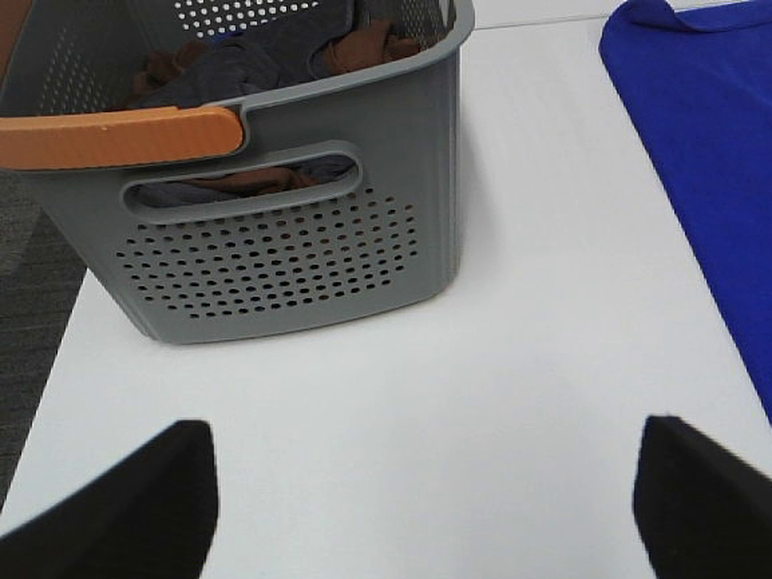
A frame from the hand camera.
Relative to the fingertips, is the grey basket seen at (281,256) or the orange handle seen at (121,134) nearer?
orange handle
